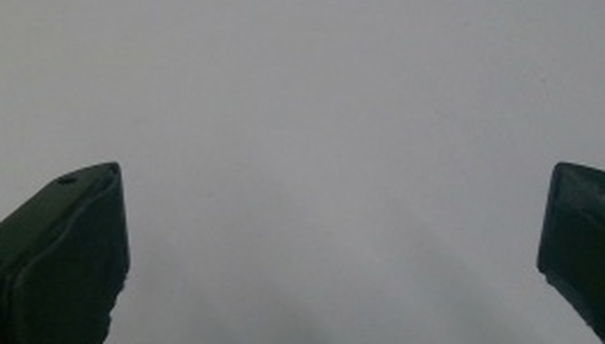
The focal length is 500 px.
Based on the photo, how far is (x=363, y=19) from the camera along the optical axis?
23.7 centimetres

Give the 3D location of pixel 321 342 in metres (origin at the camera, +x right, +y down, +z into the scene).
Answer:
(0.005, 0.044, 0.131)

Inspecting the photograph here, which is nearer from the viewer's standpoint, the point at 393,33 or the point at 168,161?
the point at 168,161

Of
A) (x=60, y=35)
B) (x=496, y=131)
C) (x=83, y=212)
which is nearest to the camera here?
(x=83, y=212)

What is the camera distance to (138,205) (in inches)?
5.68

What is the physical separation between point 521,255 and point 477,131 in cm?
5.7

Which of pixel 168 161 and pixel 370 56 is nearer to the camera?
pixel 168 161

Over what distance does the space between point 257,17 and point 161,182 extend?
0.101 m

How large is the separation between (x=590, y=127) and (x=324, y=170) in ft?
0.435

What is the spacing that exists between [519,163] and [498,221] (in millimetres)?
34

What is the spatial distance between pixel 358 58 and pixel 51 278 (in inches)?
6.82

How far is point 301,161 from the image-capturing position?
17.0 centimetres

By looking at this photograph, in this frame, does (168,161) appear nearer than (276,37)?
Yes

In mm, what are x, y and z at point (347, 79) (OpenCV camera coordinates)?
(18, -38, 205)

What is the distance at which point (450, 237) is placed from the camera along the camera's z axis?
16.3cm

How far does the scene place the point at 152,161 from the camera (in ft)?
0.510

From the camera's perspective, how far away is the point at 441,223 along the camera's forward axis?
6.52 inches

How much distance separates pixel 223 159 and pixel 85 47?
0.237 feet

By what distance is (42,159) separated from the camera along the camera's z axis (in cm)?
14.7

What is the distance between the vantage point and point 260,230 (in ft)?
0.486

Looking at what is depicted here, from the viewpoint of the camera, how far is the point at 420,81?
0.216m

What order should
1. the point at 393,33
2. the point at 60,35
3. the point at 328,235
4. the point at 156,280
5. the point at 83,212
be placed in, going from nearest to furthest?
1. the point at 83,212
2. the point at 156,280
3. the point at 328,235
4. the point at 60,35
5. the point at 393,33

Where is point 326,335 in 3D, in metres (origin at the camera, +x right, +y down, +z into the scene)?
(0.006, 0.043, 0.132)
